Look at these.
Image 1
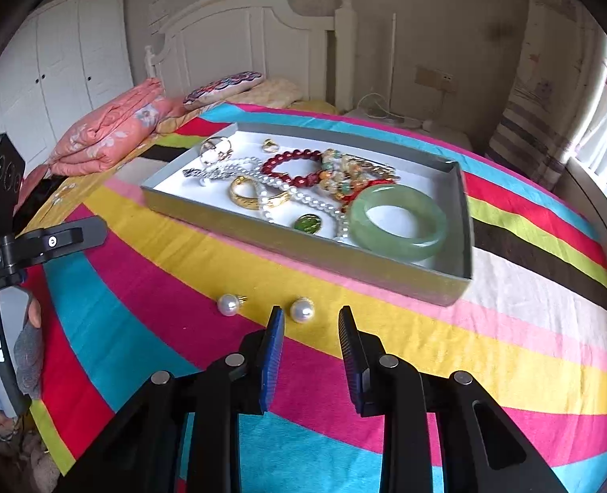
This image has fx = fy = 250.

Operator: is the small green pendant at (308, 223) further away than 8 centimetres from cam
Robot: Yes
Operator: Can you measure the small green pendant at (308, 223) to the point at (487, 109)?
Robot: 101.5 centimetres
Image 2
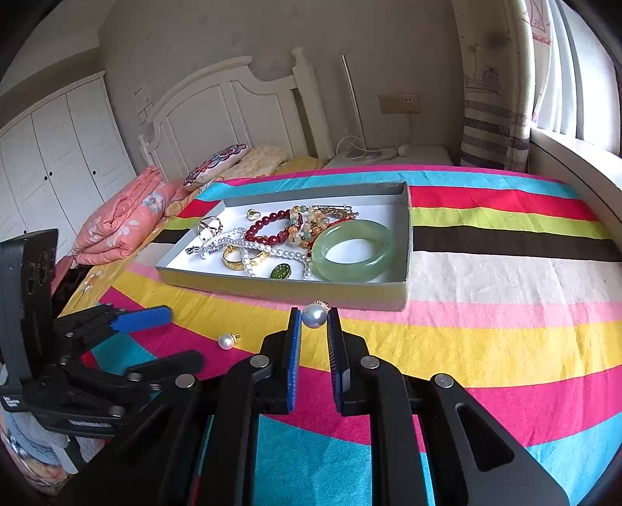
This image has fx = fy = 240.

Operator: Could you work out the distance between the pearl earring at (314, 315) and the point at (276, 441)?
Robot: 8.6 centimetres
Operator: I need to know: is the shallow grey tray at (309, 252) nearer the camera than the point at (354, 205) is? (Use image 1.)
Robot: Yes
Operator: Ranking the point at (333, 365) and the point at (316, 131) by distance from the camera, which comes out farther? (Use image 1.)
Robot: The point at (316, 131)
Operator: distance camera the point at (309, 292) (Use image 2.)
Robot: 17.8 centimetres
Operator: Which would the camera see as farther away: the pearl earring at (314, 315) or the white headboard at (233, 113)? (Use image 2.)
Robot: The white headboard
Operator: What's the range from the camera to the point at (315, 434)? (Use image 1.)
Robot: 9.3 centimetres
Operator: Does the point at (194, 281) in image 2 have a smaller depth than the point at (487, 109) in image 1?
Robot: Yes
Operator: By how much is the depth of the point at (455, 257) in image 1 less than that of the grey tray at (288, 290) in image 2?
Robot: 4.0 centimetres
